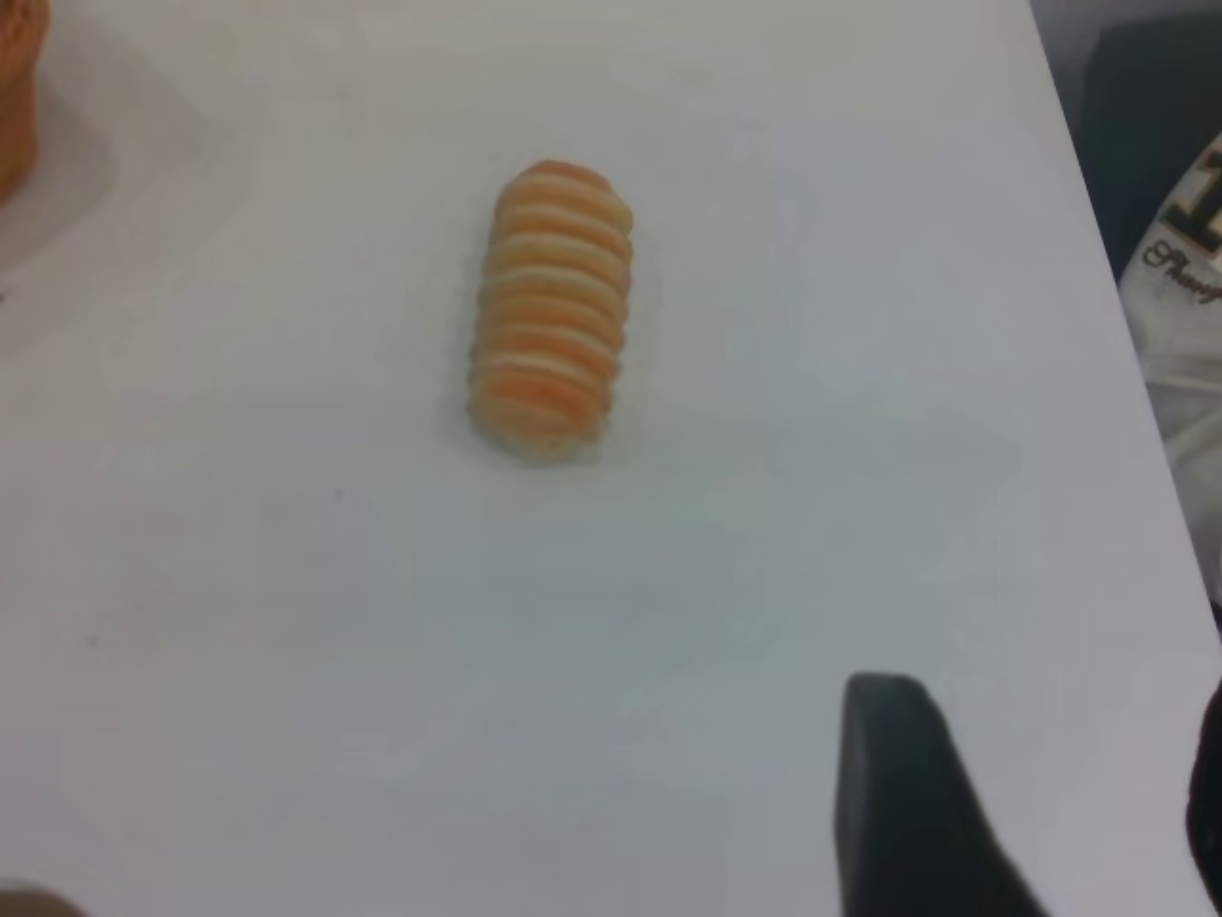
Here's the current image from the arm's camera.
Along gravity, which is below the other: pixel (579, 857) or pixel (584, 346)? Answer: pixel (579, 857)
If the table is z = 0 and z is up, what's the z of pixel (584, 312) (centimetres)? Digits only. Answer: 4.0
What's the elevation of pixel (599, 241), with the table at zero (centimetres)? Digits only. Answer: 3.6
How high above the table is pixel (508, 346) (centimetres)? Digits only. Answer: 3.9
